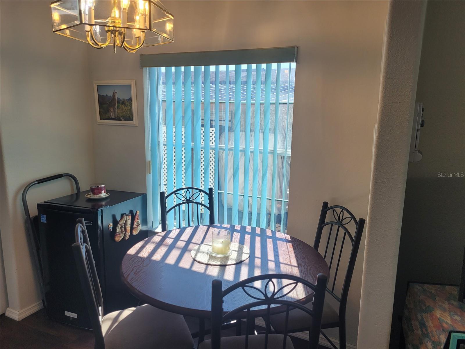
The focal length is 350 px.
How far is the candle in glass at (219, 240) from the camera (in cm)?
188.3
